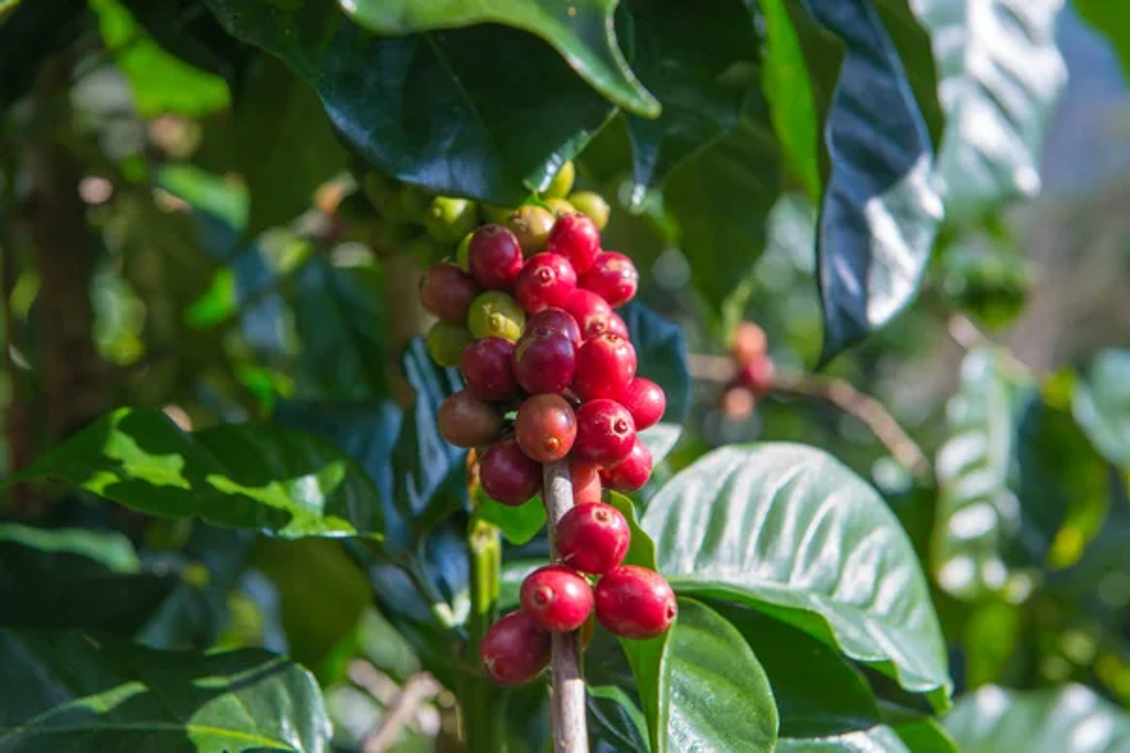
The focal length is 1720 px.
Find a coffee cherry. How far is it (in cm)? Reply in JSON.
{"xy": [515, 650], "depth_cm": 30.4}
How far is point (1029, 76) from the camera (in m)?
0.535
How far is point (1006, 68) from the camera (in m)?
0.534
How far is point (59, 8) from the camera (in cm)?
44.7
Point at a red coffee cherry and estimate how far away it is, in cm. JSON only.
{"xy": [635, 603], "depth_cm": 30.3}
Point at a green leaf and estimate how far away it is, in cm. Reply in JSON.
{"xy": [801, 554], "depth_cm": 39.7}
